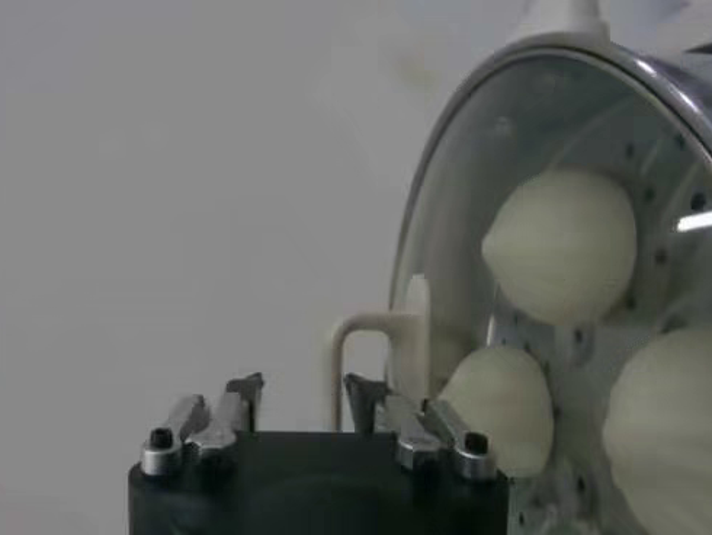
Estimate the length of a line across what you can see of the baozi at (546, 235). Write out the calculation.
True span ~ 6.9 cm
Endpoints: (500, 209), (630, 282)
Apparent span = sqrt((630 - 500)**2 + (282 - 209)**2) = 149 px
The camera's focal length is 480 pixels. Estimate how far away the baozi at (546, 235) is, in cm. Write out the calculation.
Depth = focal length * true span / apparent span = 480 * 6.9 / 149 = 22.2 cm
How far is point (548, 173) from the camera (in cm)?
24.0
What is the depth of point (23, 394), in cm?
49.8
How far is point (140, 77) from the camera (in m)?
0.533
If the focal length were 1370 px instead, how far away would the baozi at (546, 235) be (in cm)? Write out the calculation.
Depth = focal length * true span / apparent span = 1370 * 6.9 / 149 = 63.4 cm
